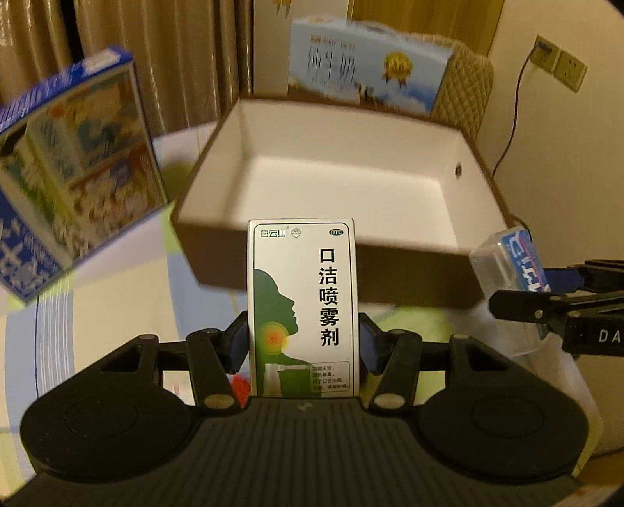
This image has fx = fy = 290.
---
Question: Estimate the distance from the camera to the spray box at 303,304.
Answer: 13.8 centimetres

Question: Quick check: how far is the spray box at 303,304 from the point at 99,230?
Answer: 31.5 centimetres

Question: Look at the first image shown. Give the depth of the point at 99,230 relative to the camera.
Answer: 30.6 centimetres

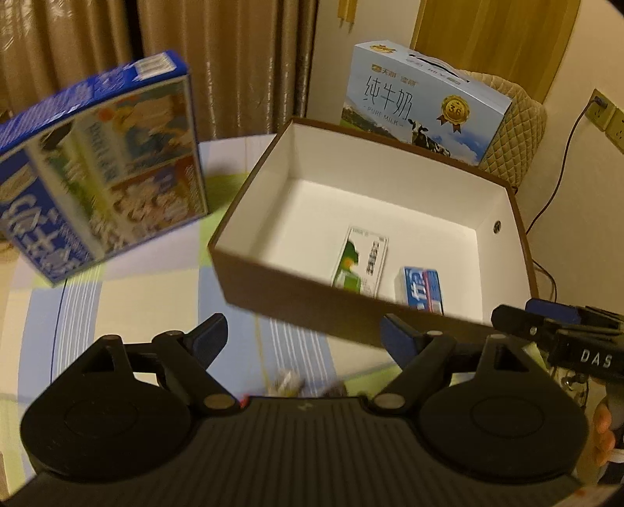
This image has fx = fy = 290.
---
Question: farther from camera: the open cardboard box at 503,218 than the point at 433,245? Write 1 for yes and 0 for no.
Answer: 0

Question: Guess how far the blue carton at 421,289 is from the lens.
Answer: 33.3 centimetres

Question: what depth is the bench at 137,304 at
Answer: 31.5 centimetres

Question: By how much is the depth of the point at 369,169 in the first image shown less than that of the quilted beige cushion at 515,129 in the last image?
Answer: 11.3 centimetres

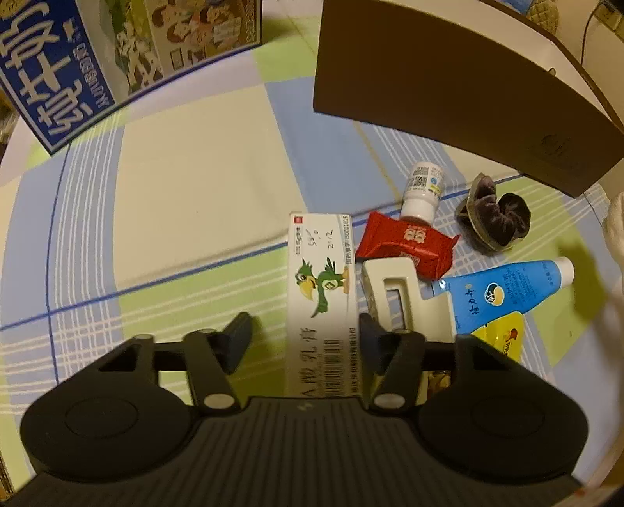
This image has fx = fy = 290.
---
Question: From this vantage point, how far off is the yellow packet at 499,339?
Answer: 15.7 centimetres

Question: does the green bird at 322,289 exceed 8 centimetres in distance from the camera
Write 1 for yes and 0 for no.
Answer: 1

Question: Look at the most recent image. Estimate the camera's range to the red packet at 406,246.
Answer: 16.9 centimetres

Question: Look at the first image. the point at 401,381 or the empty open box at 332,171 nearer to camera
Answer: the point at 401,381

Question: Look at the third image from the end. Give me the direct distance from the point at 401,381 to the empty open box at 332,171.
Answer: 40.7 centimetres

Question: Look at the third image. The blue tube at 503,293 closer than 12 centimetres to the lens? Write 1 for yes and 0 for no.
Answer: 0

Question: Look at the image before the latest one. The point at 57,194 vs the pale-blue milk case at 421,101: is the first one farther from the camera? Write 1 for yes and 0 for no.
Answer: 0

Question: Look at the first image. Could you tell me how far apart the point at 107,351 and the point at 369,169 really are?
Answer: 44.9 centimetres

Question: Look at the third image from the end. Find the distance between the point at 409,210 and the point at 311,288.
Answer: 31.9 centimetres

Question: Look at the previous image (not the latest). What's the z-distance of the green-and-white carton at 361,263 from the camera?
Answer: 34.7 centimetres

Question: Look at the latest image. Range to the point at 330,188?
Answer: 21.0 centimetres

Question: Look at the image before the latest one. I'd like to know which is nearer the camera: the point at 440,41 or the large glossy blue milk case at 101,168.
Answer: the large glossy blue milk case at 101,168

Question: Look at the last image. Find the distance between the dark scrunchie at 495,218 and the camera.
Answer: 17.2 centimetres

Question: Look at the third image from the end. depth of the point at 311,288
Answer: 14.0 centimetres

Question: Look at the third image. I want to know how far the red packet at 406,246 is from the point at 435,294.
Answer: 4.4 centimetres

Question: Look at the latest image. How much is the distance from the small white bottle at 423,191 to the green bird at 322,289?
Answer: 10.1 centimetres

